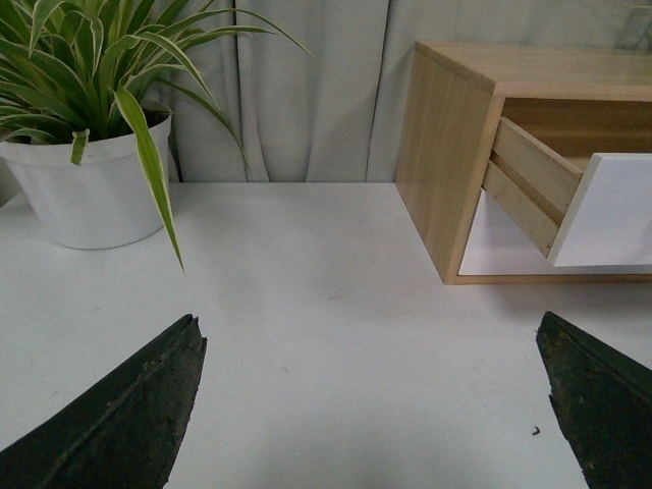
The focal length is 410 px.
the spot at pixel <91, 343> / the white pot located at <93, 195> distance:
0.16 meters
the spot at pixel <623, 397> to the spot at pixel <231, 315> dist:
0.35 meters
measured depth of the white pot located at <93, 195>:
0.42 meters
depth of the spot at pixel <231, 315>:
0.39 meters
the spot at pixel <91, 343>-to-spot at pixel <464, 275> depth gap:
0.08 meters
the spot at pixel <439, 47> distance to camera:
0.48 meters
